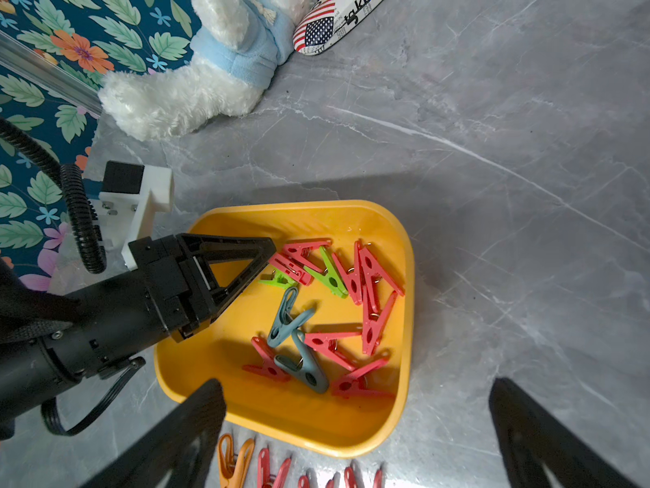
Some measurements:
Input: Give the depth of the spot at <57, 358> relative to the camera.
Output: Approx. 0.172 m.
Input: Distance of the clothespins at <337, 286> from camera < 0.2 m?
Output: Nope.
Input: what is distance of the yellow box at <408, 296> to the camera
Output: Approx. 0.177 m.
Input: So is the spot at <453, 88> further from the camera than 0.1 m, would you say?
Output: Yep.
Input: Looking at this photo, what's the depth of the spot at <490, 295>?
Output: Approx. 0.210 m.
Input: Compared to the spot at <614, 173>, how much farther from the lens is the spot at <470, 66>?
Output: Approx. 0.074 m.
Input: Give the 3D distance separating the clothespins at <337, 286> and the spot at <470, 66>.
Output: Approx. 0.247 m.
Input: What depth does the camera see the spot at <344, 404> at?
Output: Approx. 0.230 m.
